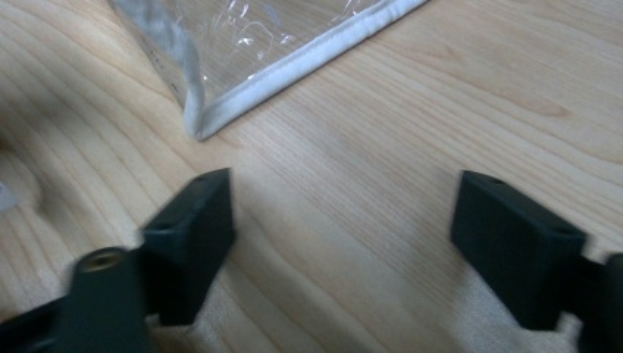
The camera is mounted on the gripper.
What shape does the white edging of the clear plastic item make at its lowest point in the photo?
It makes a pointed corner, like a V.
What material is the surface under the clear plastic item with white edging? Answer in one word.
Wood
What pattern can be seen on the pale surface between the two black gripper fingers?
Wavy wood grain lines
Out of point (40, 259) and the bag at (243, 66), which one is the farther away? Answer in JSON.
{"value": "bag at (243, 66)"}
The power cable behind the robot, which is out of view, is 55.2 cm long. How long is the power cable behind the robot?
The power cable is 55.2 cm long.
